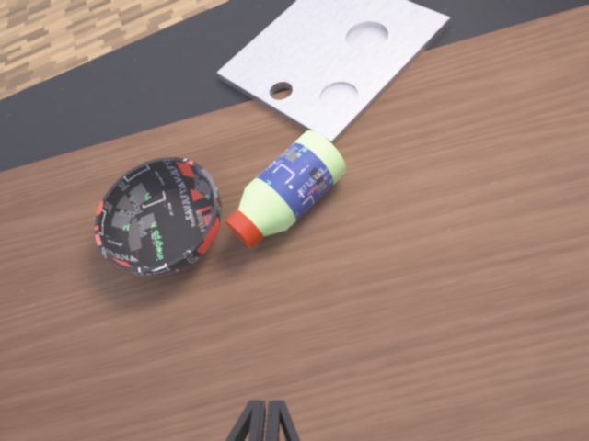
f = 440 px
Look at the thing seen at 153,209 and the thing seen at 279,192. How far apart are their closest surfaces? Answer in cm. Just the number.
0.6
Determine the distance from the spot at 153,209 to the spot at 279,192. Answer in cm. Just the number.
13.0
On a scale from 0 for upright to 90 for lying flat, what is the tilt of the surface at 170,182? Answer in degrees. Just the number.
32
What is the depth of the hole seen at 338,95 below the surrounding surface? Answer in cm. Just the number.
0.4
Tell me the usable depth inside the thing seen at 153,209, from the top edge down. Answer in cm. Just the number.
3.0
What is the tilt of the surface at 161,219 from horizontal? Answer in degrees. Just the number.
0
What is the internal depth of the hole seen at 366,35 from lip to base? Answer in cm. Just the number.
0.7
